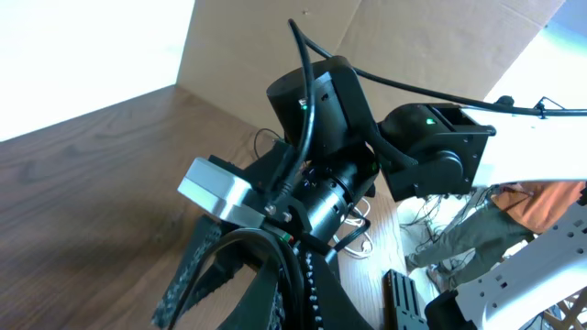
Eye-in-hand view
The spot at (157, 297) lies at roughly 400 mm from the camera.
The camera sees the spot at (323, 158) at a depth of 244 mm.
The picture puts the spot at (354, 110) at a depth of 227 mm.
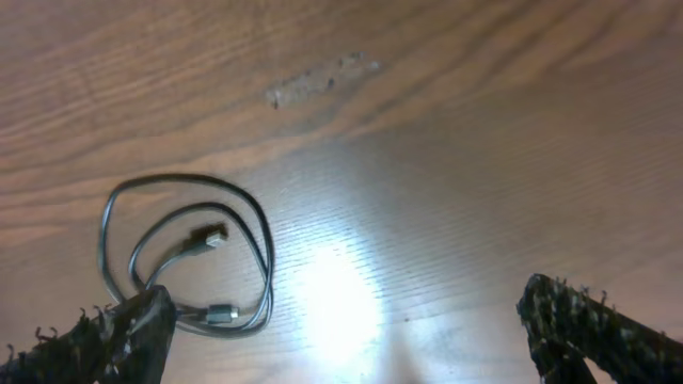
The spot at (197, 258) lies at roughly 291 mm from the camera.
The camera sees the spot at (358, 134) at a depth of 252 mm.
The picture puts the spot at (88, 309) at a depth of 314 mm.
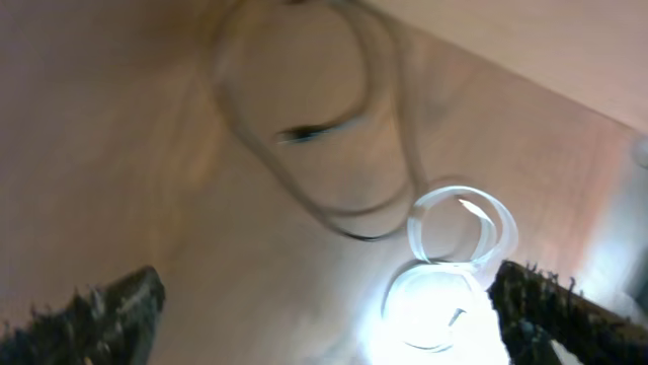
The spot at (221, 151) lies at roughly 365 mm from the camera.
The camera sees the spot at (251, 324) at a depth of 366 mm.
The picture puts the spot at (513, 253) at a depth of 381 mm.
